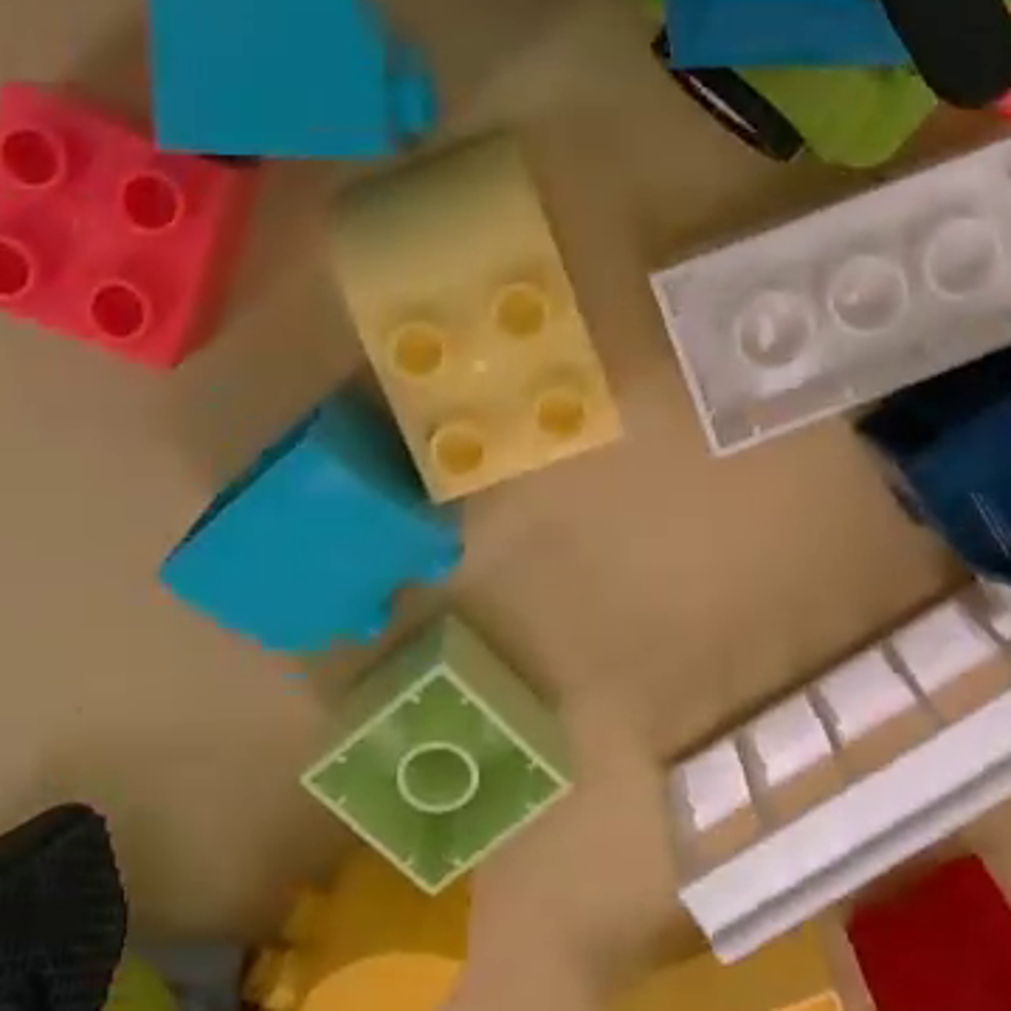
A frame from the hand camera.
Query: What's the minimum gripper opening that fits around the pale yellow block at pixel (474, 308)? No need to be exact.
Result: 3cm.
Query: Tell me the actual length of the pale yellow block at pixel (474, 308). No need to be exact.
Result: 5cm.
Query: For this image, determine the depth of the pale yellow block at pixel (474, 308). No need to be exact.
Result: 17cm.
Query: The pale yellow block at pixel (474, 308) to the light green block at pixel (440, 756), how far? No need to be exact.
Result: 8cm.
